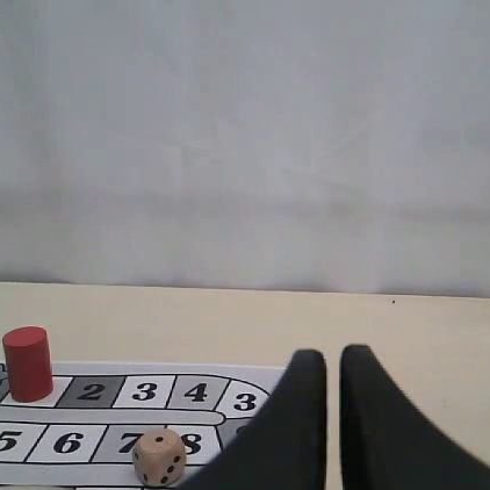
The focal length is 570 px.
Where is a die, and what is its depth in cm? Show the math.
Location: (157, 458)
Edges: (132, 457), (186, 457)
Apparent span = 186 - 132 = 54 px
Actual span ≈ 3.7 cm
Depth = focal length · actual span / apparent span = 570 · 3.7 / 54 = 39.1 cm
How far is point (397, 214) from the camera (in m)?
0.700
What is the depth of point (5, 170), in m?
0.666
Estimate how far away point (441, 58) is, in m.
0.630
